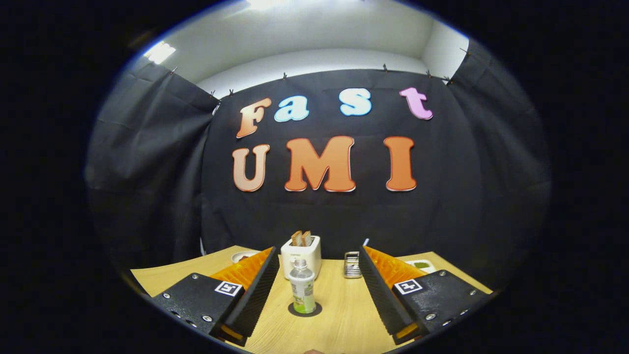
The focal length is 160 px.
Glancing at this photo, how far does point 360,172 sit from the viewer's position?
70.5 cm

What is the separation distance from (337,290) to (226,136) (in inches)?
47.68

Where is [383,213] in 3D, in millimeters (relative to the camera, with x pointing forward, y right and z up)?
(663, 288, -155)

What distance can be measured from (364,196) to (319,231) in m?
0.28

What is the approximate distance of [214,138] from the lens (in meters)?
1.02

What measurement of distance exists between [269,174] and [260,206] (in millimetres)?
205

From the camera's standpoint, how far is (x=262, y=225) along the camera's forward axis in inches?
32.48

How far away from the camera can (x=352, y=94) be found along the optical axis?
0.79 meters

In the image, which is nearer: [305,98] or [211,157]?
[305,98]

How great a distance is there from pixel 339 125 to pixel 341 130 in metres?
0.04

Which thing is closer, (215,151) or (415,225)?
(415,225)

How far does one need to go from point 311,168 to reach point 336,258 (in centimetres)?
50.6

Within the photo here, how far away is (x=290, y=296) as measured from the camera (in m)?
0.34

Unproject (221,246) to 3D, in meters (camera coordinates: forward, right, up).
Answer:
(0.870, -0.658, -0.493)

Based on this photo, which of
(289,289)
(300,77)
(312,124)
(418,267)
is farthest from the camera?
(300,77)

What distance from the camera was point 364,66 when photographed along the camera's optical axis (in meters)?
0.90

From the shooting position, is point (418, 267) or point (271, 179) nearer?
point (418, 267)

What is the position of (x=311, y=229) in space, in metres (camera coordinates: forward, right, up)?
(0.731, -0.033, -0.252)

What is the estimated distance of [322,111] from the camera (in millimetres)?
806

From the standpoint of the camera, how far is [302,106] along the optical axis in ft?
2.78

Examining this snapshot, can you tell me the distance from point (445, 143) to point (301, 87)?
961mm

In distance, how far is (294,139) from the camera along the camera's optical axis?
803mm

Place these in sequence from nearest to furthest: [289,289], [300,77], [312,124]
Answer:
[289,289] → [312,124] → [300,77]
